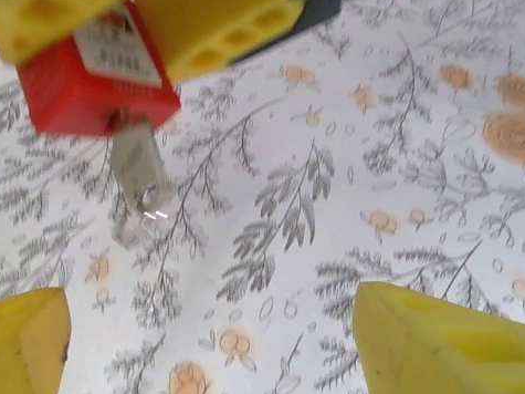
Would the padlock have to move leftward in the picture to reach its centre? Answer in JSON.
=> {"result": "no"}
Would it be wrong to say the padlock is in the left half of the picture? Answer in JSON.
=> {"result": "no"}
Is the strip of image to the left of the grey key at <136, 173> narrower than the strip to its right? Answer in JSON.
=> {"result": "yes"}
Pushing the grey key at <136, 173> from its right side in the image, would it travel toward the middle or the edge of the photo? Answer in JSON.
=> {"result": "the edge"}
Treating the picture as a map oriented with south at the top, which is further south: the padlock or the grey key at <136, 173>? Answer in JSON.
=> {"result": "the padlock"}
